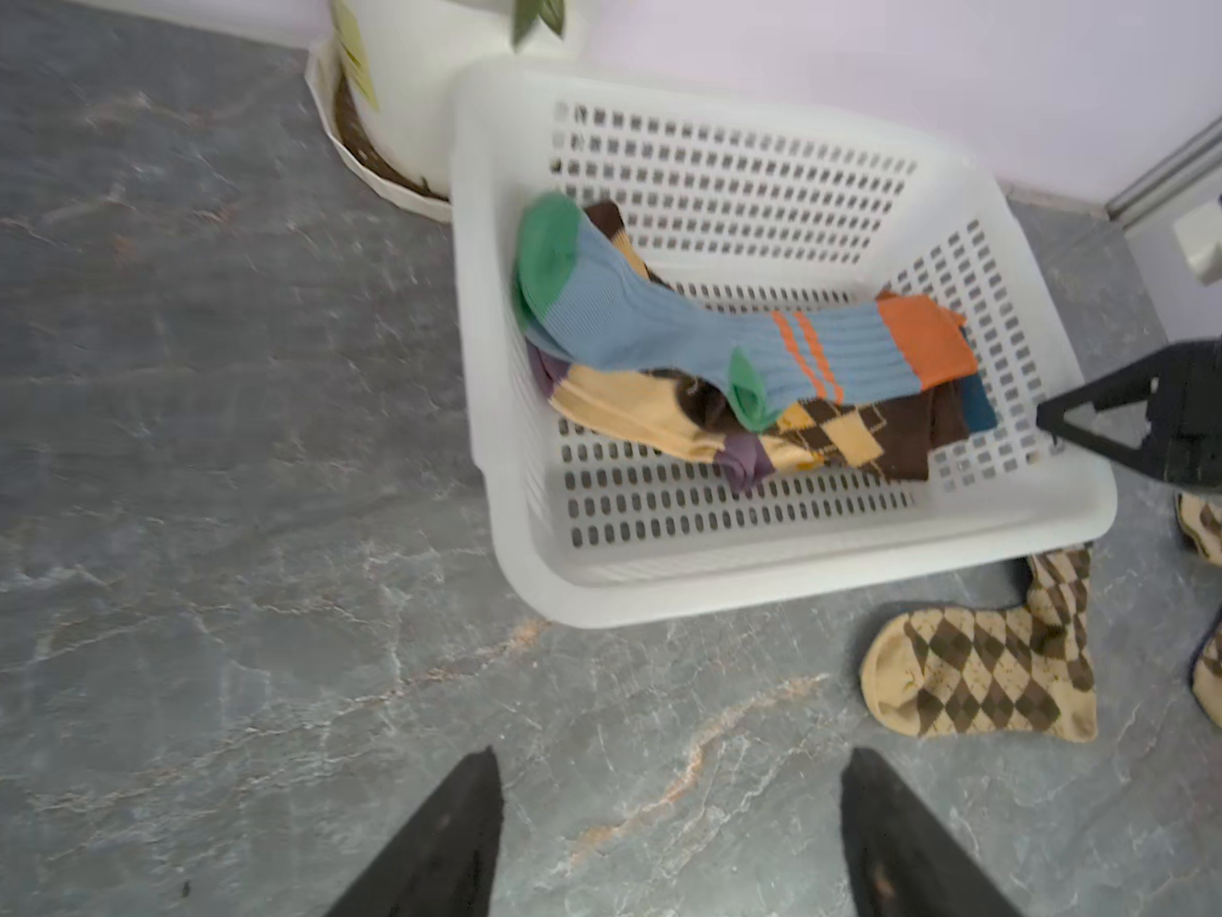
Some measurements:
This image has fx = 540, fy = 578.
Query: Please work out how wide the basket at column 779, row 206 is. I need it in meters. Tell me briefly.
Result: roughly 0.253 metres
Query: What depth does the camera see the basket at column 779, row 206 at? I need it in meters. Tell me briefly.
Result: About 0.359 metres.
